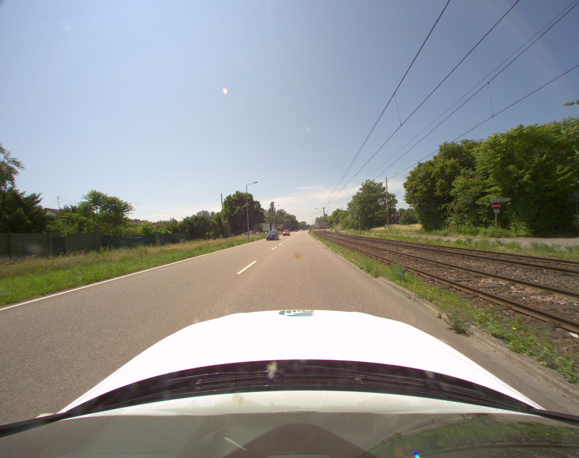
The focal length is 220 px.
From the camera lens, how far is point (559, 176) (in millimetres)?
17773

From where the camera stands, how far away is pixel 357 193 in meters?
57.3

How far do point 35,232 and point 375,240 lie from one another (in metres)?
29.2

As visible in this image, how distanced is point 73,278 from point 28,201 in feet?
56.9

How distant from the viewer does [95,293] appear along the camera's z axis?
5771 mm

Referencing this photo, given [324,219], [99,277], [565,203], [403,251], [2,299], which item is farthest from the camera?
[324,219]

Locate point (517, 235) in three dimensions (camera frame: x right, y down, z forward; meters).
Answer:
(18.29, 0.62, 17.74)

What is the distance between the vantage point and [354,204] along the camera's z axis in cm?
6216

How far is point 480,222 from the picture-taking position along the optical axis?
22039mm

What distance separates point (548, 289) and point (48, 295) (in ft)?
39.3

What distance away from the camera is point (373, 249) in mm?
15333

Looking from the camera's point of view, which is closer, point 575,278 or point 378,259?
point 575,278

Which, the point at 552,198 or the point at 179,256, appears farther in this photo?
the point at 552,198

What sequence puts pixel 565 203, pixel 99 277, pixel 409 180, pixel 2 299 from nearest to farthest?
pixel 2 299 → pixel 99 277 → pixel 565 203 → pixel 409 180

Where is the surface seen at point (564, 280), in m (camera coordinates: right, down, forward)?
(6.67, 1.28, 5.34)

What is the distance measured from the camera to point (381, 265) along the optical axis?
27.7ft

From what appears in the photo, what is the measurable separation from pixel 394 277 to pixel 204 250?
16.2m

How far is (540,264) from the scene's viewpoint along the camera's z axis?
24.0 ft

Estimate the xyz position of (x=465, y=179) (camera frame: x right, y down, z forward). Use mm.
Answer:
(17435, -4809, 21914)

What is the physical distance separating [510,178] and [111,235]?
38649 mm

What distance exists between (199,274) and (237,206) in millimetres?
65647

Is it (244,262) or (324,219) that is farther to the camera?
(324,219)

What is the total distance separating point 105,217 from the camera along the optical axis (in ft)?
64.3
